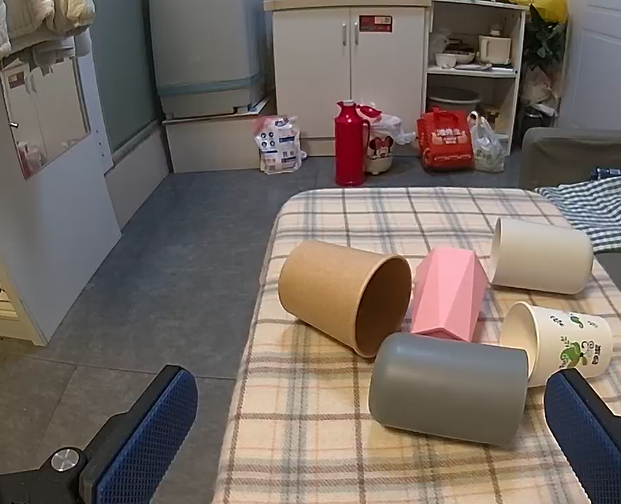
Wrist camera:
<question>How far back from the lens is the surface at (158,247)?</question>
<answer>151.0cm</answer>
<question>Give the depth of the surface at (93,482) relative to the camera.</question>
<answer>6.5cm</answer>
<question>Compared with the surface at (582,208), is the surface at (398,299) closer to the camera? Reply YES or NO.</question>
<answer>YES</answer>
